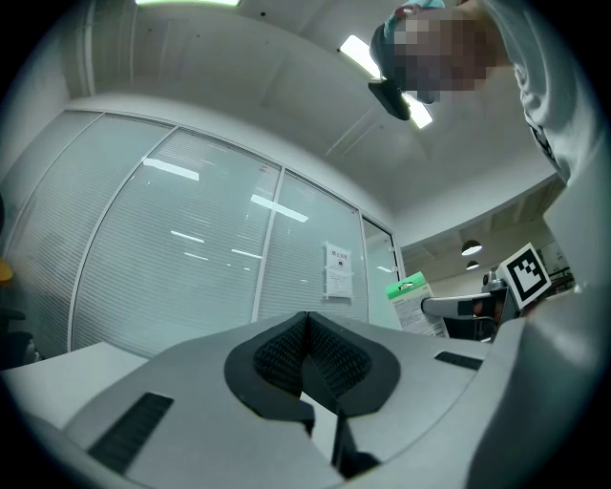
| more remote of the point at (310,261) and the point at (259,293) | the point at (310,261) |
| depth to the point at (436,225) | 7 ft |
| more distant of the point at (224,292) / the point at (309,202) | the point at (309,202) |
